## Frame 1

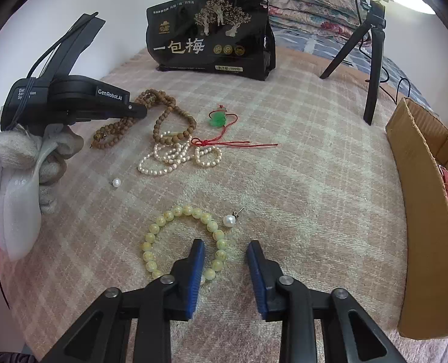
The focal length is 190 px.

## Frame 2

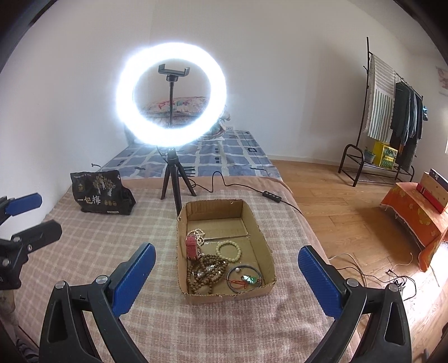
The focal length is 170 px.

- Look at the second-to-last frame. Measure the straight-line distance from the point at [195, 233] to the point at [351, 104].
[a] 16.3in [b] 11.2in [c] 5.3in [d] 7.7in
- [b]
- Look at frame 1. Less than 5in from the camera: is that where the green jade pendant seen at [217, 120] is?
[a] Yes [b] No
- [b]
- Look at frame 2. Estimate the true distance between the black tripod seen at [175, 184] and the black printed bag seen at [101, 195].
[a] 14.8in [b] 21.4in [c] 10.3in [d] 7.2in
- [c]
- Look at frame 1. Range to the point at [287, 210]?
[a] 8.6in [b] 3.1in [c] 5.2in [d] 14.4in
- [c]
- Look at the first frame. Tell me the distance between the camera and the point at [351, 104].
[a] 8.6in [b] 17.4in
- [a]
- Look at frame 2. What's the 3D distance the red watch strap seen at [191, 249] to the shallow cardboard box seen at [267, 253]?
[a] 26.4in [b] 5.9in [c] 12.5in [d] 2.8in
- [b]
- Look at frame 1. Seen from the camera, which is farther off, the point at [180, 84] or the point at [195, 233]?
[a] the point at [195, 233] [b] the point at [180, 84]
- [b]
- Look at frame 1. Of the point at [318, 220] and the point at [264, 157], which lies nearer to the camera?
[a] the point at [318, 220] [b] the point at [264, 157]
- [a]
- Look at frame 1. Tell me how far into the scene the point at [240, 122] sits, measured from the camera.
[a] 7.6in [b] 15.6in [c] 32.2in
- [a]
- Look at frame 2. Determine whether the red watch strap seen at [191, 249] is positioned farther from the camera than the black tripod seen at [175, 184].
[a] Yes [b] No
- [b]
